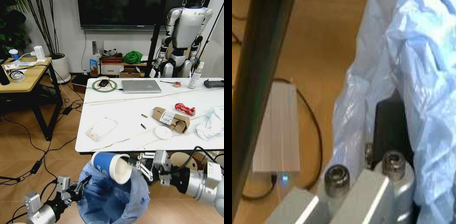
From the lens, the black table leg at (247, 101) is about forty-one centimetres away.
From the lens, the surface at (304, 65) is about one hundred fourteen centimetres away.
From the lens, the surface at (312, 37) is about one hundred twenty-two centimetres away.
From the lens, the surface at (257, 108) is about forty-three centimetres away.
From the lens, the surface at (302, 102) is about one hundred seven centimetres away.
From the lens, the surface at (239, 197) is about fifty-six centimetres away.
